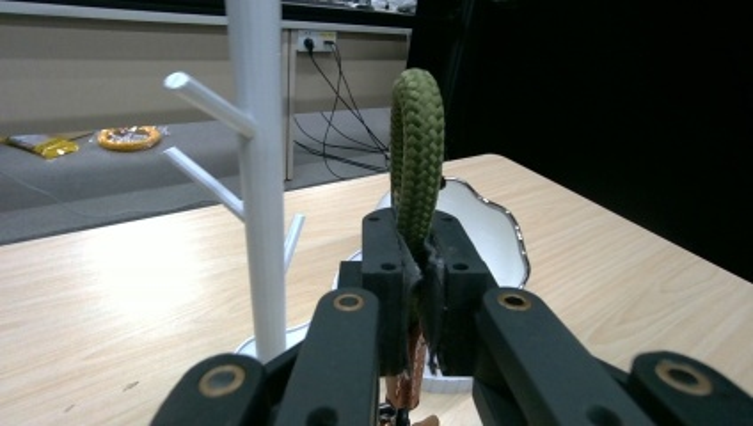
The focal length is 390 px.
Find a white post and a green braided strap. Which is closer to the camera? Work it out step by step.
White post: pixel (254, 29), depth ~ 14.5 cm
Green braided strap: pixel (416, 123), depth ~ 8.2 cm
Comparison: 8.2 < 14.5
Answer: green braided strap
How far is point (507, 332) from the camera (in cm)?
6.3
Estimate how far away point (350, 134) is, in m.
2.131
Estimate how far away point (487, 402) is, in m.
0.073
